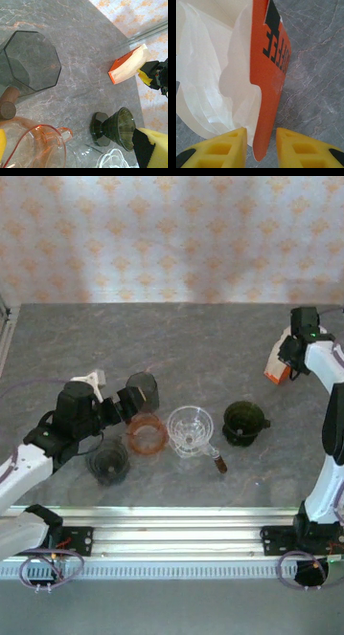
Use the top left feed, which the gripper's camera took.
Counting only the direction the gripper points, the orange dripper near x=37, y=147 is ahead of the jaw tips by 0.103 metres.
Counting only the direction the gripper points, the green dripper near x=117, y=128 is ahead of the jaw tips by 0.166 metres.
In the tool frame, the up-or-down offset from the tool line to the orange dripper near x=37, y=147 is 0.138 metres down.
